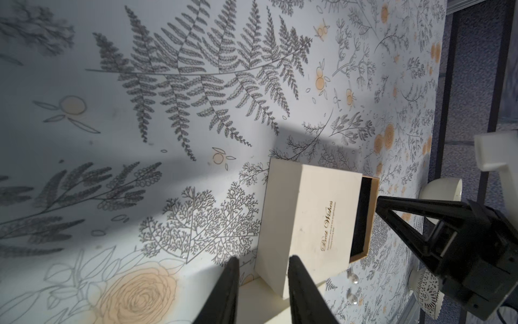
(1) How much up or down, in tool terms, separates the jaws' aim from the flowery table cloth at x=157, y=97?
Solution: 7.2cm up
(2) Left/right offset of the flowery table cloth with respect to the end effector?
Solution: 5.7cm left
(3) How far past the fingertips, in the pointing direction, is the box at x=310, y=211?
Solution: 4.4cm
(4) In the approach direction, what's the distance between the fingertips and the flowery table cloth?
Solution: 4.3cm
